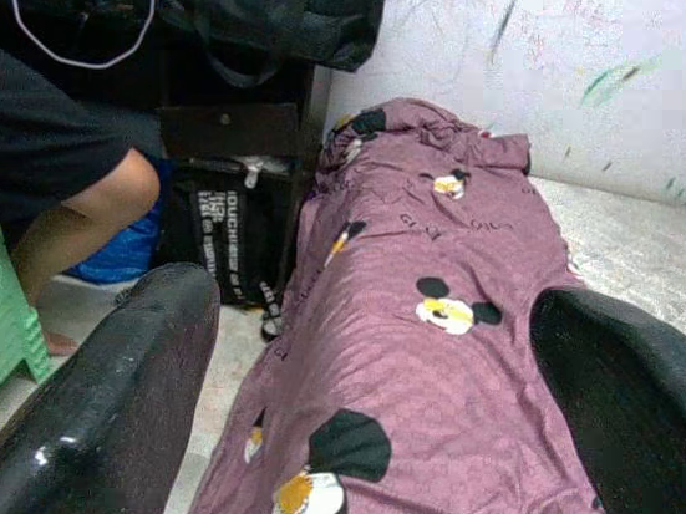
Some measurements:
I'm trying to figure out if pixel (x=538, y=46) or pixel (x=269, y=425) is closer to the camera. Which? pixel (x=269, y=425)
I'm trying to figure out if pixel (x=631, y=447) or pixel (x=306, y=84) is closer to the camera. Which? pixel (x=631, y=447)
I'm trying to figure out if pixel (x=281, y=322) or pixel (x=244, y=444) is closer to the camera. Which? pixel (x=244, y=444)
